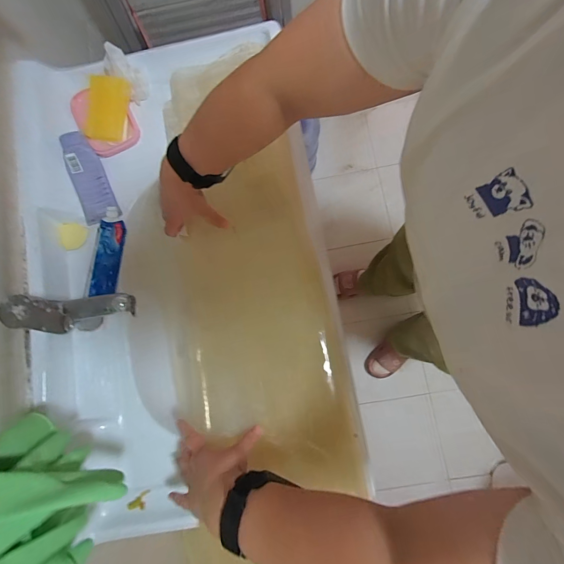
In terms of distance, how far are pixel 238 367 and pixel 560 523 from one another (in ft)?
1.372

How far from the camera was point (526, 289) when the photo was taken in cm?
20.6

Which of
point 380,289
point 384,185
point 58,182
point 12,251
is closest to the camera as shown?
point 12,251

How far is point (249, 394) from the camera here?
494mm

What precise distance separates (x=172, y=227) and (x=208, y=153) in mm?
181

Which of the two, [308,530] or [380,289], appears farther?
[380,289]

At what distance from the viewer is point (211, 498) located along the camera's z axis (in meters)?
0.343

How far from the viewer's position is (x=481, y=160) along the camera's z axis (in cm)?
20.7

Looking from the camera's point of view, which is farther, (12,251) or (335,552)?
(12,251)

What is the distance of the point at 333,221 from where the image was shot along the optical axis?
1301 mm

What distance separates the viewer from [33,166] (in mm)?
531

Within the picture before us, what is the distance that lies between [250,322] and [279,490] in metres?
0.295

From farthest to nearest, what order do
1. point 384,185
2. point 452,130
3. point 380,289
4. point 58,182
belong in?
point 384,185
point 380,289
point 58,182
point 452,130

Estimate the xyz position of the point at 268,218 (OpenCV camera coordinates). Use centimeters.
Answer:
(-2.8, -12.5, 61.7)

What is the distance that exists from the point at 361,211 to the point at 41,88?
1071mm

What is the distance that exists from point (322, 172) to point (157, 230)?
94.9cm

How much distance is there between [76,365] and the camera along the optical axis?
0.518m

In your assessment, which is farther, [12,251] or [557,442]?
[12,251]

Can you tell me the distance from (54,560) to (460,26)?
566 mm

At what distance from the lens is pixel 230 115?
0.318m

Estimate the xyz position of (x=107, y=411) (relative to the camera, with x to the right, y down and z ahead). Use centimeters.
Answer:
(-29.0, 21.5, 52.4)

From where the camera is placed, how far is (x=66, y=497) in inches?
12.53

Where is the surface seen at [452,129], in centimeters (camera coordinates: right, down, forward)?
(11.7, -10.5, 21.5)
